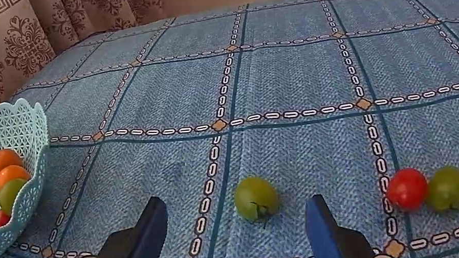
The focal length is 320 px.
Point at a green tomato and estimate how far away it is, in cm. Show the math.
Location: (257, 196)
Edges: (234, 198), (279, 198)
Span in pixels = 279 - 234 = 45 px
Real span ≈ 2.8 cm
Distance from the camera = focal length · real span / span in pixels = 320 · 2.8 / 45 = 19.9 cm
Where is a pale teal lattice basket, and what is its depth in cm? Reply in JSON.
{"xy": [18, 127], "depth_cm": 29.1}
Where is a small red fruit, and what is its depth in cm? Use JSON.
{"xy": [408, 185], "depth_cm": 16.6}
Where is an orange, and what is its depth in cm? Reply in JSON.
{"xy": [7, 157], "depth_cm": 25.6}
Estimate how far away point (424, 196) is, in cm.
16.3
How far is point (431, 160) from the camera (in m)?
0.194
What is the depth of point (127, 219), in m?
0.212
